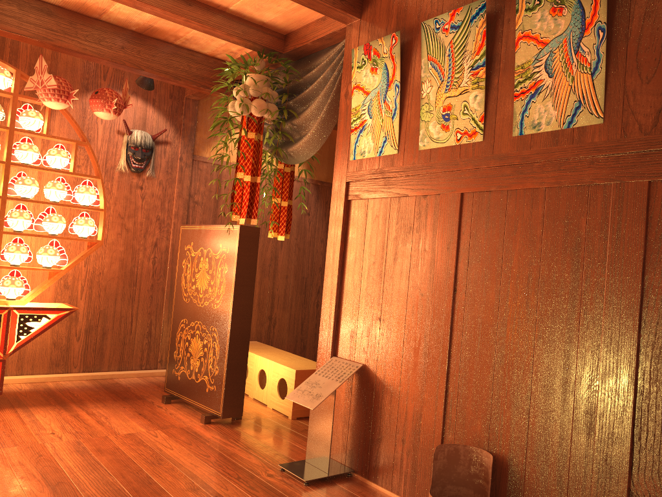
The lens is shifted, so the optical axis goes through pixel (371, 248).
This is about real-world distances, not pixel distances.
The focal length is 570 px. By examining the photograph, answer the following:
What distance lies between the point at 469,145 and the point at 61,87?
265cm

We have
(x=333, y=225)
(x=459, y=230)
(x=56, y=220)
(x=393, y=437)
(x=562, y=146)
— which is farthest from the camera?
(x=56, y=220)

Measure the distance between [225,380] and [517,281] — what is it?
2066 mm

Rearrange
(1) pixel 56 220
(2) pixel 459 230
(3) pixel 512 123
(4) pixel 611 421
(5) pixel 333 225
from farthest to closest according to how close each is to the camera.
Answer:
(1) pixel 56 220 > (5) pixel 333 225 > (2) pixel 459 230 > (3) pixel 512 123 > (4) pixel 611 421

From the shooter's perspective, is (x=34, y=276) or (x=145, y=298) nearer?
(x=34, y=276)

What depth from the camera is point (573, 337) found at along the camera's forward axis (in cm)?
205

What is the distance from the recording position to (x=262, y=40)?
366 centimetres

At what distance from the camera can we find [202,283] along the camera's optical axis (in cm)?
382

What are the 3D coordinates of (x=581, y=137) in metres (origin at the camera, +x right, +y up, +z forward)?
(0.76, 0.40, 2.07)

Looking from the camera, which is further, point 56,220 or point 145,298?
point 145,298

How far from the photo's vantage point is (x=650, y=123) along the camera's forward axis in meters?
1.88

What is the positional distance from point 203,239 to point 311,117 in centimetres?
112

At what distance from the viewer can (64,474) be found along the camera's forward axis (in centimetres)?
258

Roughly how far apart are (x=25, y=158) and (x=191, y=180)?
59.5 inches

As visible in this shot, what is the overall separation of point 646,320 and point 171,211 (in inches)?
161

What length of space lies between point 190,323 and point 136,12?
2040 millimetres

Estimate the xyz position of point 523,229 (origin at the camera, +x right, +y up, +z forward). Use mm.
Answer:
(602, 75, 2248)

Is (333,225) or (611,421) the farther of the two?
(333,225)

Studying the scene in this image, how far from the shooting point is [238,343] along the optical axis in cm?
358

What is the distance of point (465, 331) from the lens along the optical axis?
7.95 ft

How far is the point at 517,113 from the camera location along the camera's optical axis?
7.49ft

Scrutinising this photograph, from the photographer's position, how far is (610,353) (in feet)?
6.33

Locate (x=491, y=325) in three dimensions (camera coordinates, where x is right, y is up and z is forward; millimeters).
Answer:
(488, -314, 2325)
